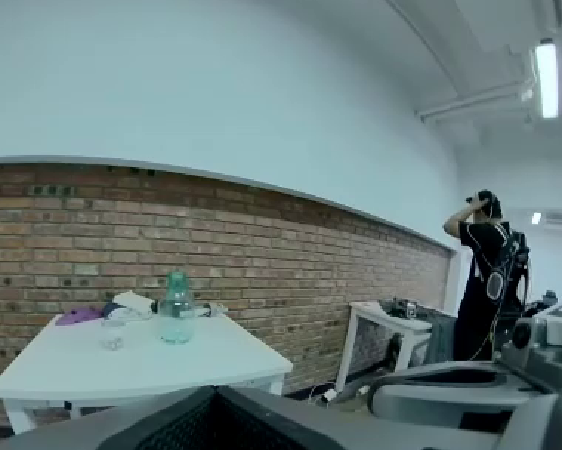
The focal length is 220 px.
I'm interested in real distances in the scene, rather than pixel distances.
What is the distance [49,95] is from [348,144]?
5.376 ft

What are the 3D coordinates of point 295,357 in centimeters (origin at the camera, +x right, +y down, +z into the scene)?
(13.7, 87.5, 136.5)

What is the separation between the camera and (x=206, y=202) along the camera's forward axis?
1.069 meters

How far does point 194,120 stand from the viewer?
0.926 metres

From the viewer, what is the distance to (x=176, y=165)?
0.861 m

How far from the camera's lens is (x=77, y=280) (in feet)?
2.178

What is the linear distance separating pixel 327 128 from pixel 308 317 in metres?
1.210

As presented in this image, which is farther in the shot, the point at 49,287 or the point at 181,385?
the point at 49,287

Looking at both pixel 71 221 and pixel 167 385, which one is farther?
pixel 71 221

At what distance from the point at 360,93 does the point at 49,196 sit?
2100 millimetres

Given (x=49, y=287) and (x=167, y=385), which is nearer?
(x=167, y=385)

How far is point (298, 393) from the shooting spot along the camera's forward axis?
1.374 metres

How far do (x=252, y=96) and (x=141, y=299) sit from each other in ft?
3.674

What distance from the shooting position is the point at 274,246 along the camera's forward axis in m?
1.299

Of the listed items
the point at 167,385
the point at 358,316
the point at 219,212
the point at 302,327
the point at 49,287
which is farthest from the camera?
the point at 358,316

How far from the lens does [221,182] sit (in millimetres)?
1125

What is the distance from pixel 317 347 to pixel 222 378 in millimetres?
1207

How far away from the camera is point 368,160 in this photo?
5.592 ft

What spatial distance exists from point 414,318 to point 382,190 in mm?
950

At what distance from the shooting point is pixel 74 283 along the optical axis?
0.653 m

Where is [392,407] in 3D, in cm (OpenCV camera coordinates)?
(7.3, 9.9, 10.4)

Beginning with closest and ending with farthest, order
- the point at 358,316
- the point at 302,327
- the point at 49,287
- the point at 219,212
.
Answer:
1. the point at 49,287
2. the point at 219,212
3. the point at 302,327
4. the point at 358,316

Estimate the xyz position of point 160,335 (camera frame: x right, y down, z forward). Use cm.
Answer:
(-39.3, 36.5, 60.6)
